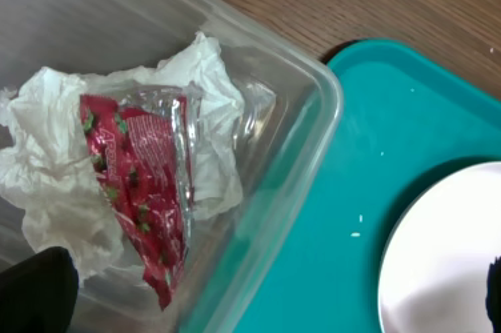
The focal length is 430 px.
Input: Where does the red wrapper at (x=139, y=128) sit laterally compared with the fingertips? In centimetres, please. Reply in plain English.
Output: Lining my fingers up with the red wrapper at (x=139, y=128) takes a sideways move of 7.9 cm to the left.
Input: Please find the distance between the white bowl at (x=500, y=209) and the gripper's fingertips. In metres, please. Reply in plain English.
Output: The separation between the fingertips and the white bowl at (x=500, y=209) measures 0.299 m.
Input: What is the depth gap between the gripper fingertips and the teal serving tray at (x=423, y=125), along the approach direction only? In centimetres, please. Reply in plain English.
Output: The forward offset of the teal serving tray at (x=423, y=125) from the gripper's fingertips along the gripper's pointing direction is 22.3 cm.
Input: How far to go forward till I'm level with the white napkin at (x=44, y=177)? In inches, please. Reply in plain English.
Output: Moving straight along its axis, the tool tip reaches the level of the white napkin at (x=44, y=177) after 5.3 in.
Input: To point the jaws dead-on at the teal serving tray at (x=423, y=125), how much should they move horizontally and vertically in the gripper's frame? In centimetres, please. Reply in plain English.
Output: The in-plane displacement from the gripper axis to the teal serving tray at (x=423, y=125) amounts to 10.6 cm to the right and 7.7 cm down.
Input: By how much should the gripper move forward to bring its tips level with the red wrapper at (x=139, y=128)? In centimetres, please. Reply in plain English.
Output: Measured along the approach axis, the fingertips are short of the red wrapper at (x=139, y=128) by 13.9 cm.
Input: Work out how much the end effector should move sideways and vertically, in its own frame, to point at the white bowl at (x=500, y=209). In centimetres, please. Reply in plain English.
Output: To line the gripper up with the white bowl at (x=500, y=209) in its own frame, it should move 17.0 cm to the right and 14.1 cm down.
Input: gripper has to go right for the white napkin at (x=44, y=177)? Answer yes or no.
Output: no
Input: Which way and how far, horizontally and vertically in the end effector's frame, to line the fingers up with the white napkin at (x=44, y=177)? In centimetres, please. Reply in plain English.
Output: The sideways and vertical offset from the gripper's axis to the white napkin at (x=44, y=177) is 13.7 cm to the left and 6.7 cm down.
